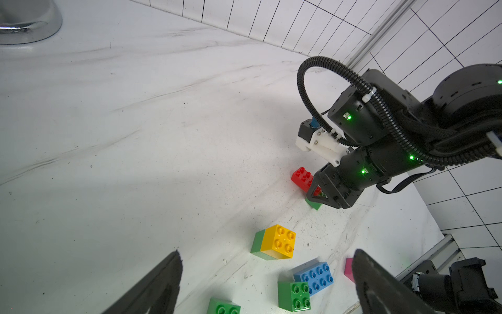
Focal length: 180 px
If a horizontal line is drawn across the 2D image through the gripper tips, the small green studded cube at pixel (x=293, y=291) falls below it.
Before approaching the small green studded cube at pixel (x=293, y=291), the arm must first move 4.8 centimetres to the right and 17.9 centimetres down.
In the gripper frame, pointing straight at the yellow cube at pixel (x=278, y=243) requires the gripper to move down.
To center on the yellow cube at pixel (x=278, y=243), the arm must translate right.
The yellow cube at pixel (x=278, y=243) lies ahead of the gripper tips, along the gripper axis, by 9.4 centimetres.
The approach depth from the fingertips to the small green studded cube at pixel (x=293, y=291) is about 7.9 centimetres.
